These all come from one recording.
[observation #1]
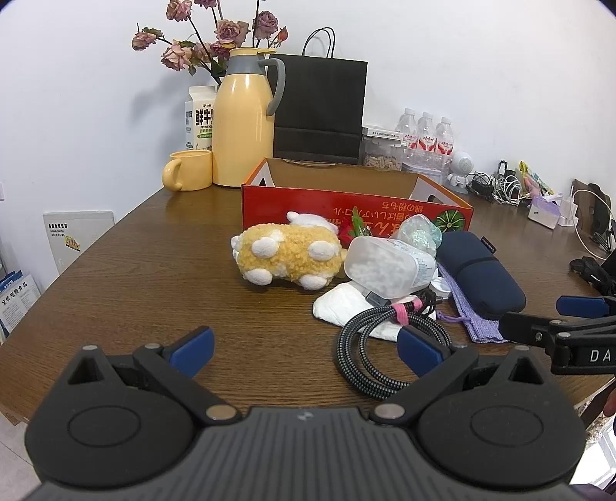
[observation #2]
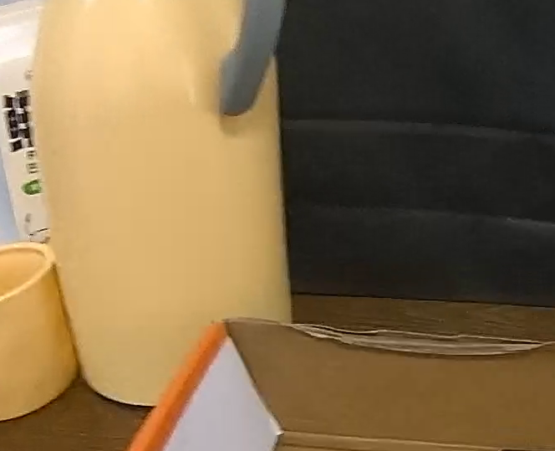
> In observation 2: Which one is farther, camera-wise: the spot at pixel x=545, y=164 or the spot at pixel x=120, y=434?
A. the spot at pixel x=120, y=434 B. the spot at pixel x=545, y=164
B. the spot at pixel x=545, y=164
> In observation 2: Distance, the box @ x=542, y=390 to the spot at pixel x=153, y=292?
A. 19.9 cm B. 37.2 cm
A. 19.9 cm
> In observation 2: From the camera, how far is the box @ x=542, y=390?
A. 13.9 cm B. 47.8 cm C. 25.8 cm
C. 25.8 cm
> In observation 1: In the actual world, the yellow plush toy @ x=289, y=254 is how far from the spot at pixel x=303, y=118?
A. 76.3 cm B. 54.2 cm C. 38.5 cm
B. 54.2 cm
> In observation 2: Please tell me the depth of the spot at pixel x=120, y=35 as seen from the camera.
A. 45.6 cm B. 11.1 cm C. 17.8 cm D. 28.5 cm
D. 28.5 cm
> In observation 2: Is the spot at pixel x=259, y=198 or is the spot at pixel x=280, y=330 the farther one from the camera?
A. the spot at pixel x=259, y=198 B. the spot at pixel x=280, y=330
A. the spot at pixel x=259, y=198
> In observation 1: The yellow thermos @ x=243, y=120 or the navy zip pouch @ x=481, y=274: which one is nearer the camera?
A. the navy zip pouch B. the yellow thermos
A. the navy zip pouch
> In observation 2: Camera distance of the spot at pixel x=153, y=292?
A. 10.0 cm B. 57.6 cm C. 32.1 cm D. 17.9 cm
C. 32.1 cm
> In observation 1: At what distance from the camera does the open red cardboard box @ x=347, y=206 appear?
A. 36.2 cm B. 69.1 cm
A. 36.2 cm
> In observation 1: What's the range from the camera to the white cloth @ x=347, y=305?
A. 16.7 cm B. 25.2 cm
B. 25.2 cm
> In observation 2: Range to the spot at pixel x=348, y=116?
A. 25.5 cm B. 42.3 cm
B. 42.3 cm
